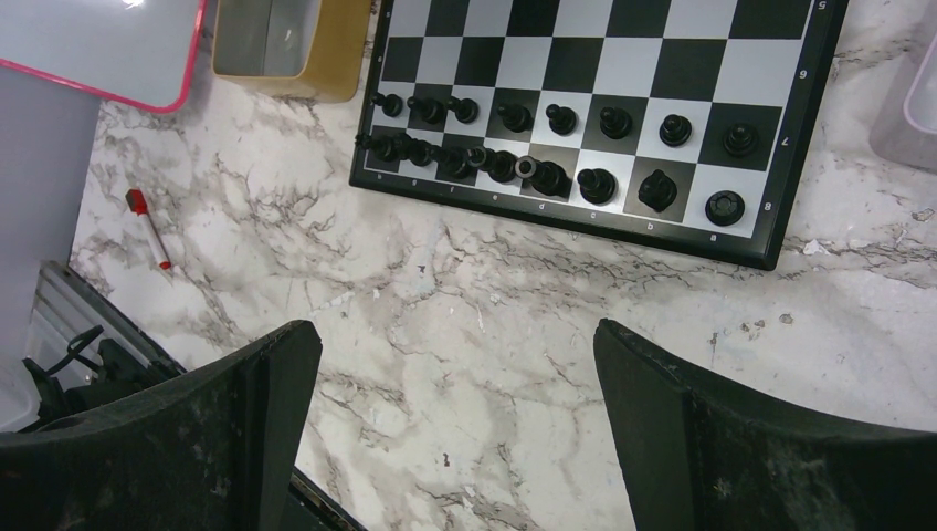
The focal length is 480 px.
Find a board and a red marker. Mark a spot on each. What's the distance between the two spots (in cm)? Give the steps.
Board: pixel (714, 61), depth ≈ 24.3 cm
Red marker: pixel (135, 196), depth ≈ 52.4 cm
Gap across the image ≈ 49.6 cm
Depth gap = 52.4 - 24.3 = 28.1 cm
Distance = sqrt(gap across the image^2 + depth gap^2) = sqrt(49.6^2 + 28.1^2) = 57.0 cm
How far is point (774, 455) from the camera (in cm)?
6.0
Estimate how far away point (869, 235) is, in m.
0.227
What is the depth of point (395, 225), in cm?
36.2
